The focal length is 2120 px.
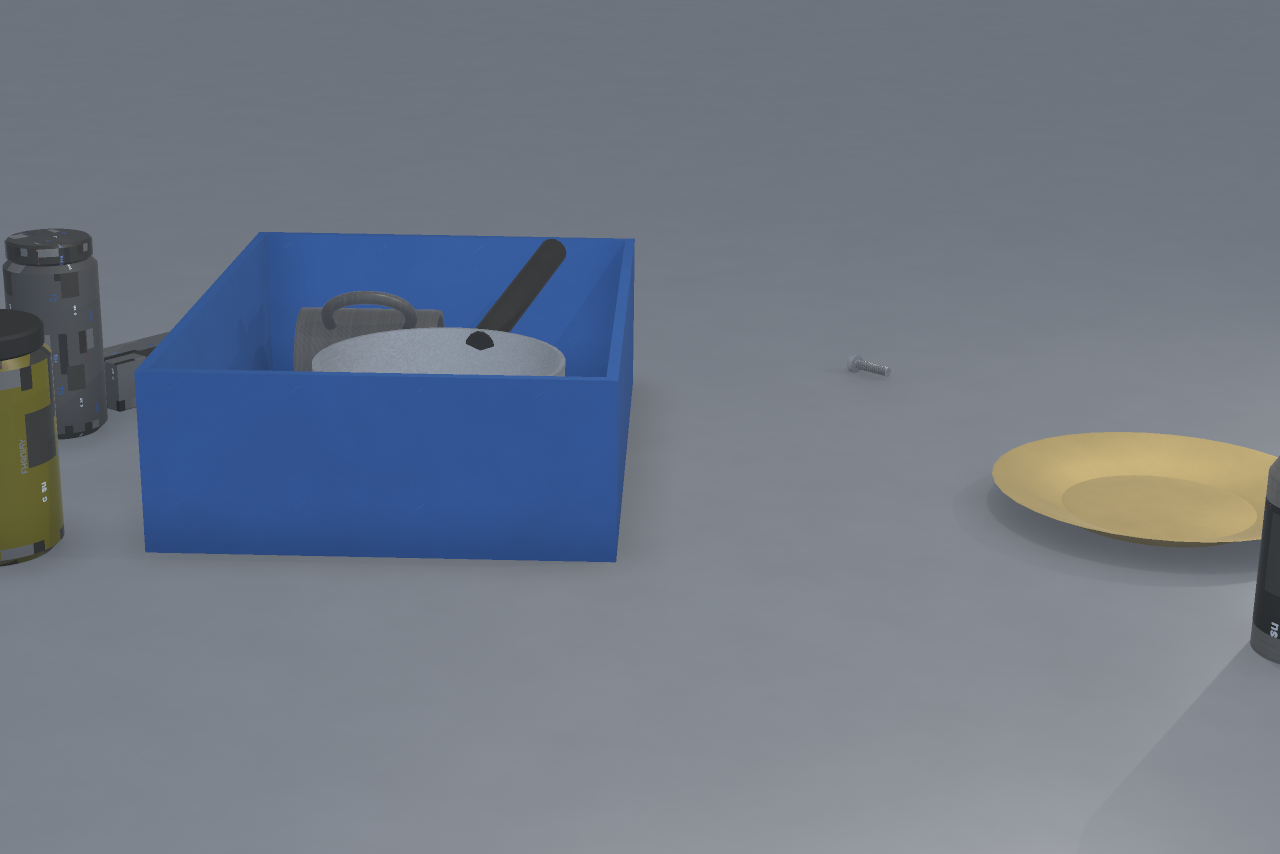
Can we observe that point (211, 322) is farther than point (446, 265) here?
No

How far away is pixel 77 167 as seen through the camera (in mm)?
2569

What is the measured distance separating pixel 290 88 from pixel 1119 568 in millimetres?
2097

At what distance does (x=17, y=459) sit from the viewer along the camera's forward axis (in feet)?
4.286

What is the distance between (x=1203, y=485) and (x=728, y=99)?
5.729 ft

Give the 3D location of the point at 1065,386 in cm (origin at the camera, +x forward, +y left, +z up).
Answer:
(173.4, -34.8, 3.3)

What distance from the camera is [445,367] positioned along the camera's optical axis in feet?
4.967

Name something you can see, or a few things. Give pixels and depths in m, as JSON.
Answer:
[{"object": "plate", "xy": [1142, 486], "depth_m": 1.487}]

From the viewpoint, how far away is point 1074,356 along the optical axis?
182.1 cm

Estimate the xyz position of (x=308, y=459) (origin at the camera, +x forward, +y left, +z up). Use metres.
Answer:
(1.330, 0.208, -0.020)

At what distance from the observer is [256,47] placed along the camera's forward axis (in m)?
3.603

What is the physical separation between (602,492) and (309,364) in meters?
0.366

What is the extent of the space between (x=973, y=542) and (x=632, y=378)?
406mm

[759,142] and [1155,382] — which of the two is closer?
[1155,382]

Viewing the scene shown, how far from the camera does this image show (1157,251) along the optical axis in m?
2.211

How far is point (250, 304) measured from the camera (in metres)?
1.629

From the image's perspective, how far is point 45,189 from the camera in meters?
2.440

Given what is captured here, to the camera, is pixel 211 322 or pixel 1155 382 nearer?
pixel 211 322
